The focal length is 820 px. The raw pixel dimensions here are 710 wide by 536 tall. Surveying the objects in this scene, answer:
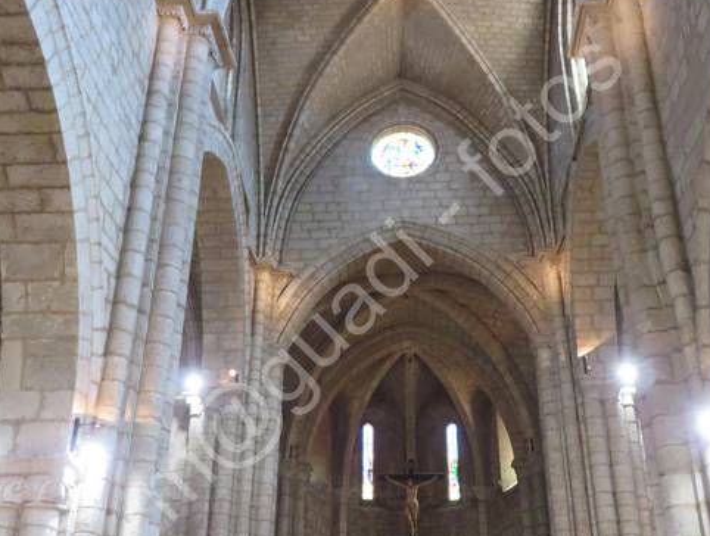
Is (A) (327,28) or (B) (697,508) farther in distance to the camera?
(A) (327,28)

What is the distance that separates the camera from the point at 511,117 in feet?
50.8

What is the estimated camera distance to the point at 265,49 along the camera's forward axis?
15184 mm

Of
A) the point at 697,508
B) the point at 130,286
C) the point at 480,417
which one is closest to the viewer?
the point at 697,508

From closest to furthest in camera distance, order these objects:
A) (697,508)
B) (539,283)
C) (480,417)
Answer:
(697,508) → (539,283) → (480,417)

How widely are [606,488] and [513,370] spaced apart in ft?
20.5

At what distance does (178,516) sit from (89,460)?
6.57 metres

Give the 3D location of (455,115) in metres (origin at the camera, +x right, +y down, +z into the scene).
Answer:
(2.03, -3.05, 16.43)

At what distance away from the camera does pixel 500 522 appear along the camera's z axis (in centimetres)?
1969

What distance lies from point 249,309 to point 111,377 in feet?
24.1

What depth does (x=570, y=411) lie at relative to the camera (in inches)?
517

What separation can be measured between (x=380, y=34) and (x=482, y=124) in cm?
263

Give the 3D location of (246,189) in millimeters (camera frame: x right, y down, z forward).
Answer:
(-1886, -1369, 14394)

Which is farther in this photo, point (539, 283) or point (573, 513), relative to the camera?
point (539, 283)

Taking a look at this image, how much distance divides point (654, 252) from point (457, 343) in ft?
42.0

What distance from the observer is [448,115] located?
651 inches

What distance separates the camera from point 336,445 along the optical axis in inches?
841

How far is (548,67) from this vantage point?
48.7ft

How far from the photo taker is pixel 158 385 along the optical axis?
288 inches

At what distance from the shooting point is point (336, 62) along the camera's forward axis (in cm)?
1539

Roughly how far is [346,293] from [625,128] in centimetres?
1062

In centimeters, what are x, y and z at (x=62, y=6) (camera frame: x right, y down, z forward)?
(-226, -202, 648)

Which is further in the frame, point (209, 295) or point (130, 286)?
point (209, 295)
